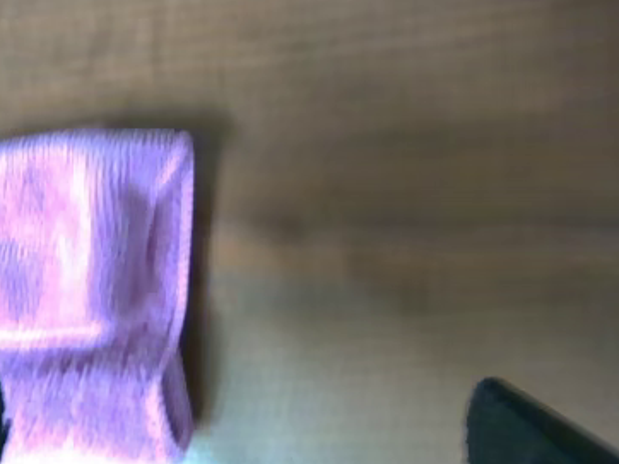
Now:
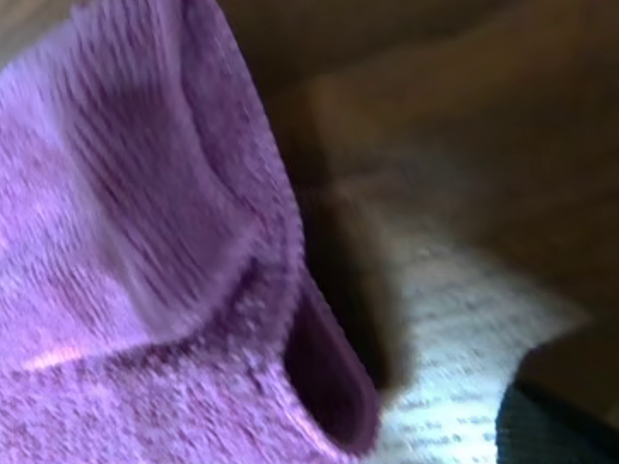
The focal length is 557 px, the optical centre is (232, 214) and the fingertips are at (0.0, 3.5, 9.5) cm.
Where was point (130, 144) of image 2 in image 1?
[125, 224]
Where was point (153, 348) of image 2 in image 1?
[59, 349]
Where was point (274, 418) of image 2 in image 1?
[149, 415]
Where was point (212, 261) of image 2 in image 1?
[130, 304]
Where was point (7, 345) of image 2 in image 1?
out of view
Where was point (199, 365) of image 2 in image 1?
[101, 368]
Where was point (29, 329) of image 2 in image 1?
out of view
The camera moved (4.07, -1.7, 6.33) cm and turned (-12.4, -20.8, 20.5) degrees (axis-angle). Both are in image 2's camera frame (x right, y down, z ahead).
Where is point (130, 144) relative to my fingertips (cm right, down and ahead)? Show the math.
Match in image 1: (125, 224)
Lens distortion: small
With the camera's turn undone = (125, 224) rotated by (12.4, 20.8, -20.5) degrees = (314, 104)
Shift in x = 314 - 130 = 184 px
Pixels from centre = 314 - 232 = 82 px
Depth = (focal length × move right - pixels from centre × move ahead) / shift = (557 × 4.07 - 82 × 6.33) / 184 = (2266.99 - 519.06) / 184 = 1747.93 / 184 = 9.5 cm
Right of the camera = (x - centre x) × depth / focal length = (130 - 232) × 9.5 / 557 = -1.7 cm
Down from the camera = (y - centre y) × depth / focal length = (144 - 214) × 9.5 / 557 = -1.2 cm
From the fingertips = (right, down, depth) - fingertips = (-1.7, -1.2, 9.5) - (0.0, 3.5, 9.5) = (-1.7, -4.7, 0.0) cm
Is that point where the fingertips would close? no
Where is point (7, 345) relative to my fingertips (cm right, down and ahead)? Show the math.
Match in image 1: out of view, so can't triangulate
Estimated depth ≈ 14.6 cm
Right of the camera = (x - centre x) × depth / focal length = (7 - 232) × 14.6 / 557 = -5.9 cm
Down from the camera = (y - centre y) × depth / focal length = (345 - 214) × 14.6 / 557 = 3.4 cm
From the fingertips = (right, down, depth) - fingertips = (-5.9, 3.4, 14.6) - (0.0, 3.5, 9.5) = (-5.9, -0.1, 5.1) cm
Is that point where the fingertips would close? no
